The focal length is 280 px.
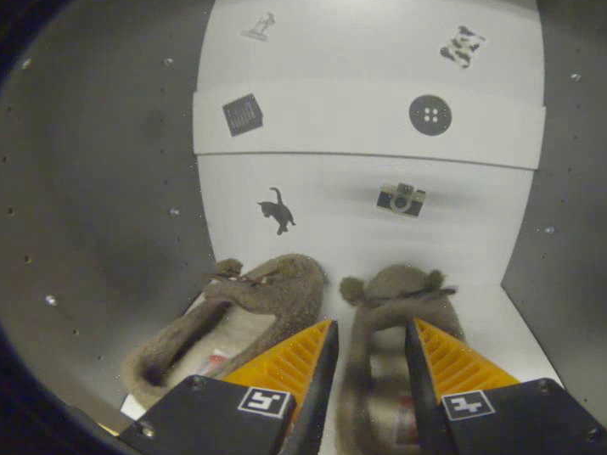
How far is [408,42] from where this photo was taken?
0.596 ft

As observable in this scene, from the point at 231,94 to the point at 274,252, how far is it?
0.194m

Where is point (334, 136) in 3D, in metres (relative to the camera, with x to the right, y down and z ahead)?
(0.025, -0.093, 0.234)

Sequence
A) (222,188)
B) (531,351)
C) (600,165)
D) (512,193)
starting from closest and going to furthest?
(600,165) < (531,351) < (512,193) < (222,188)

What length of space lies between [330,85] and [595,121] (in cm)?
22.4

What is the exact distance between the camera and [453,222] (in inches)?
9.44

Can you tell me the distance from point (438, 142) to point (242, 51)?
218 millimetres

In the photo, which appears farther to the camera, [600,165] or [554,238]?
[554,238]

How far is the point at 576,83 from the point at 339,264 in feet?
1.011

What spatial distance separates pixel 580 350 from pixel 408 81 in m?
0.294

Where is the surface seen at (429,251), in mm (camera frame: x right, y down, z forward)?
(125, 29, 259)

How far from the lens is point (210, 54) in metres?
0.225

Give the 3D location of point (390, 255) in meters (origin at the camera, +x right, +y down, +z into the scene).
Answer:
(0.087, 0.033, 0.271)

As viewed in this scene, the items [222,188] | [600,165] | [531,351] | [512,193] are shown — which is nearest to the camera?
[600,165]

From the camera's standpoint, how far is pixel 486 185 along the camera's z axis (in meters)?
0.216

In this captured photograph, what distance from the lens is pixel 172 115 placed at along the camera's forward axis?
22.1 centimetres

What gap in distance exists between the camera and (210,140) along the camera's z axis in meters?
0.264

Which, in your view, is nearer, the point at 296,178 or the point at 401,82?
the point at 401,82

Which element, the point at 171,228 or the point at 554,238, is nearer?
the point at 554,238

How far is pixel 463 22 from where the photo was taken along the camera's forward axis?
0.510ft

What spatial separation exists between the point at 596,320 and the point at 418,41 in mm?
301

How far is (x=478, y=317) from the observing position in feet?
0.745

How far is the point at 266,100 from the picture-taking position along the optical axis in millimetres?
235
